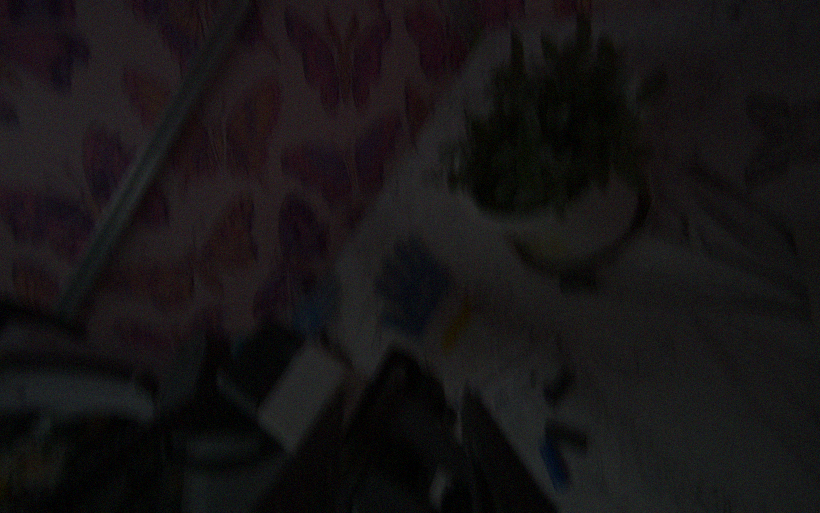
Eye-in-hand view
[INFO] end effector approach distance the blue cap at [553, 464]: 10 centimetres
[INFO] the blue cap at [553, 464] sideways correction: 15 centimetres to the right
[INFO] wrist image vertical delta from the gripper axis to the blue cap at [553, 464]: 21 centimetres down
